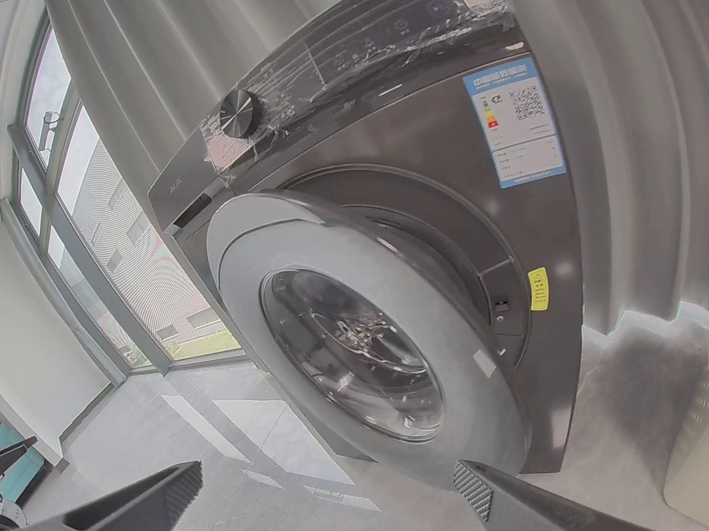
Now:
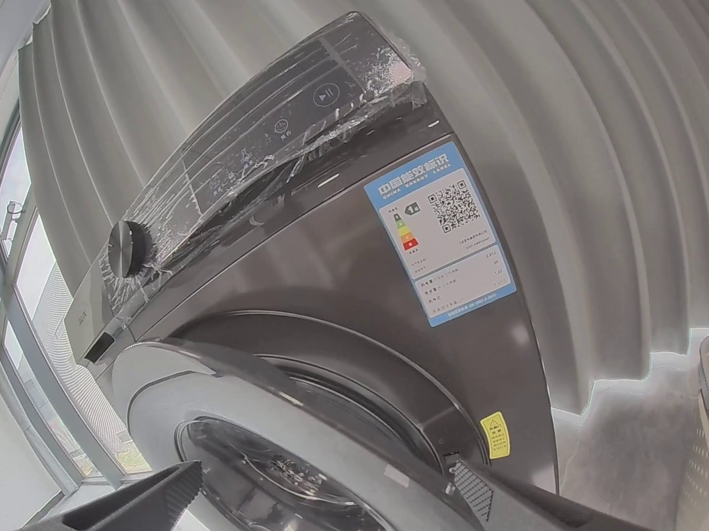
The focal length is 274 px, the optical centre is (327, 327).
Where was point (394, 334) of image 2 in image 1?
[472, 191]
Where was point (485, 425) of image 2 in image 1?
[531, 278]
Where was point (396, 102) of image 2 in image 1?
[492, 23]
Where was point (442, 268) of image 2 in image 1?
[514, 145]
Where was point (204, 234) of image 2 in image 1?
[326, 100]
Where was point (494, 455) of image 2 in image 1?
[534, 307]
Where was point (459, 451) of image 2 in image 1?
[507, 301]
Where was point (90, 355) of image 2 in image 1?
[180, 220]
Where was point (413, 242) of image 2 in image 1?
[495, 123]
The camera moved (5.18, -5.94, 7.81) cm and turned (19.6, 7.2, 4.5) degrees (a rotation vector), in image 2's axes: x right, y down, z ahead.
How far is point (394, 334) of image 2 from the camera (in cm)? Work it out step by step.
Same point in image 1: (472, 191)
Lens distortion: too large to triangulate
Estimated depth ≈ 20.2 cm
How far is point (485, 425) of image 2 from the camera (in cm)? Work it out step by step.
Same point in image 1: (531, 278)
Lens distortion: too large to triangulate
Estimated depth ≈ 20.8 cm
